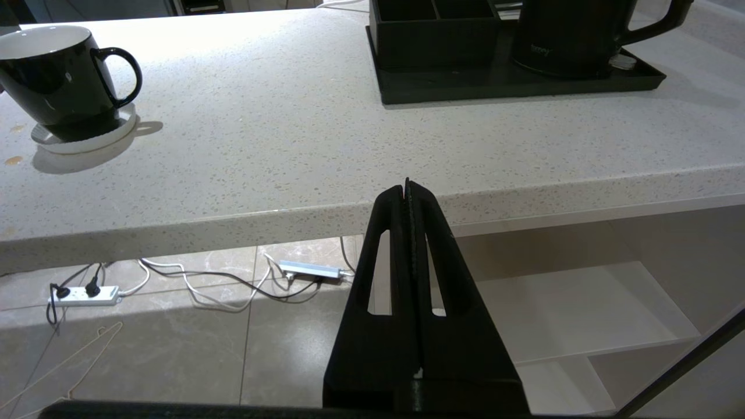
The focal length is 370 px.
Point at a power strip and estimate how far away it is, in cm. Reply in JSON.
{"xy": [107, 298], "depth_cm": 129.2}
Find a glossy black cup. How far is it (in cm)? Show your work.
Location: (55, 77)
Endpoints: (35, 119), (89, 32)
Size in the image = sqrt((89 - 35)**2 + (119 - 32)**2) = 102 px
Physical size ~ 10.1 cm
Distance = focal length * physical size / size in the image = 370 * 10.1 / 102 = 36.6 cm
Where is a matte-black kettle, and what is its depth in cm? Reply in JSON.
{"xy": [573, 34], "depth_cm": 44.5}
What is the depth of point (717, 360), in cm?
66.5
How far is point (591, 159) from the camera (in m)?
0.352
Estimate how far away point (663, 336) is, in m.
0.627
